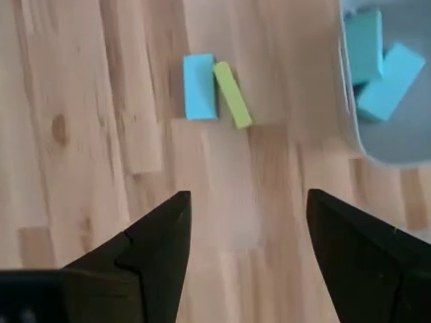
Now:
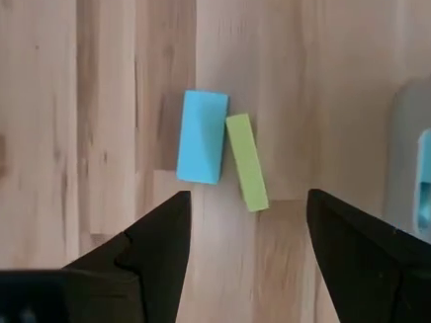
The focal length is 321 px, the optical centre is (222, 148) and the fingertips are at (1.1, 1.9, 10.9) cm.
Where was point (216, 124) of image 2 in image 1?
[208, 76]
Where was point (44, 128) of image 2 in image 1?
[90, 105]
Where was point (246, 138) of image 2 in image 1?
[229, 80]
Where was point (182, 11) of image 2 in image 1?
[173, 4]
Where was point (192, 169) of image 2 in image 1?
[196, 111]
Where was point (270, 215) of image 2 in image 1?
[259, 138]
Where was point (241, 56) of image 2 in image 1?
[218, 26]
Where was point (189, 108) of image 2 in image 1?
[187, 69]
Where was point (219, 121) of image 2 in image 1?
[210, 73]
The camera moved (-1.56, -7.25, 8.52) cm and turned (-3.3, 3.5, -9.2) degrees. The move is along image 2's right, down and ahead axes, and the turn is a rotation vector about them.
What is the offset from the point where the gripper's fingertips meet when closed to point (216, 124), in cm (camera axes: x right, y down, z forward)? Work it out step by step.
Same point in image 1: (208, 76)
Lens distortion: small
Without the rotation = (208, 76) rotated by (3.3, -3.5, 9.2) degrees = (201, 53)
Shift in y = 53 - 124 = -71 px
Pixels from centre = 53 - 148 = -95 px
Depth = (focal length * move down - pixels from centre * move ahead) / shift = (321 * (-7.25) - (-95) * 8.52) / (-71) = (-2327.25 - (-809.4)) / (-71) = -1517.85 / (-71) = 21.4 cm
Right of the camera = (x - centre x) * depth / focal length = (216 - 222) * 21.4 / 321 = -0.4 cm
Down from the camera = (y - centre y) * depth / focal length = (124 - 148) * 21.4 / 321 = -1.6 cm
From the fingertips = (right, down, depth) - fingertips = (-0.4, -1.6, 21.4) - (1.1, 1.9, 10.9) = (-1.5, -3.5, 10.5) cm
Between the fingers? no
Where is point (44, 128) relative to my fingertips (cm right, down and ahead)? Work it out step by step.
Same point in image 1: (90, 105)
Lens distortion: small
Without the rotation = (90, 105) rotated by (3.3, -3.5, 9.2) degrees = (75, 62)
Shift in y = 62 - 128 = -66 px
Pixels from centre = 62 - 148 = -86 px
Depth = (focal length * move down - pixels from centre * move ahead) / shift = (321 * (-7.25) - (-86) * 8.52) / (-66) = (-2327.25 - (-732.72)) / (-66) = -1594.53 / (-66) = 24.2 cm
Right of the camera = (x - centre x) * depth / focal length = (44 - 222) * 24.2 / 321 = -13.4 cm
Down from the camera = (y - centre y) * depth / focal length = (128 - 148) * 24.2 / 321 = -1.5 cm
From the fingertips = (right, down, depth) - fingertips = (-13.4, -1.5, 24.2) - (1.1, 1.9, 10.9) = (-14.5, -3.4, 13.3) cm
Between the fingers? no
